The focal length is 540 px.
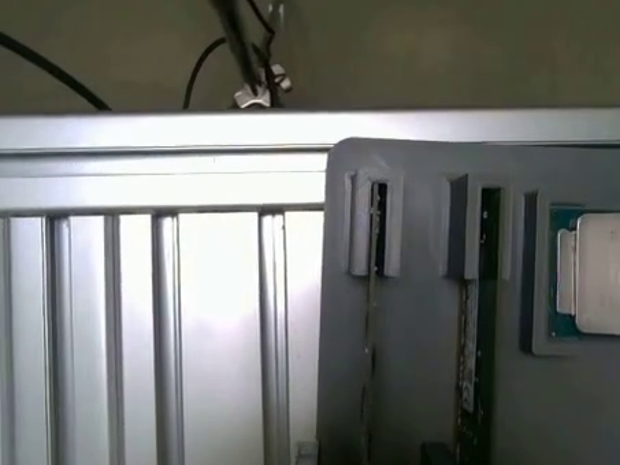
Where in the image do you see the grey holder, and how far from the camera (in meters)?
(426, 374), 0.192 meters

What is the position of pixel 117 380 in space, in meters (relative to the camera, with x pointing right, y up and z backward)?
(-0.072, -0.056, -0.201)

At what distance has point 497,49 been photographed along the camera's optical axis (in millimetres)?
1056

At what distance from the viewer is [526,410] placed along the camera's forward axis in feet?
0.63

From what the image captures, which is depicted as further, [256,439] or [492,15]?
[492,15]

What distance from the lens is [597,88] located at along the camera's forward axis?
105.0 centimetres

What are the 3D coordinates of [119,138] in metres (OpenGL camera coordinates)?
(-0.071, 0.035, -0.204)

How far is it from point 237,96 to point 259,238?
498mm

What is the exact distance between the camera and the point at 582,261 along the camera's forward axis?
181mm

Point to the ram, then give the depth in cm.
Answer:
[470, 331], 18.1 cm

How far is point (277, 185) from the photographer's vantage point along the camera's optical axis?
0.20m

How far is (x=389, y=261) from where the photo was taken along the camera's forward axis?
0.567 ft

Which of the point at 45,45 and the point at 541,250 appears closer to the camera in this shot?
the point at 541,250

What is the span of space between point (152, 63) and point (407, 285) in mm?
994

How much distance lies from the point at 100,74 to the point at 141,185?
96.6 centimetres

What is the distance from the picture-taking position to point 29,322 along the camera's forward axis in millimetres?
201

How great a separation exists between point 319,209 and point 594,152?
4.16 inches

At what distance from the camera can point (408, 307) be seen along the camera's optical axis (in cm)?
19.3

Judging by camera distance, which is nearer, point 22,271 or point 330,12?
point 22,271

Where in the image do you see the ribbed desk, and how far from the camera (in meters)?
[97, 331], 0.201 meters
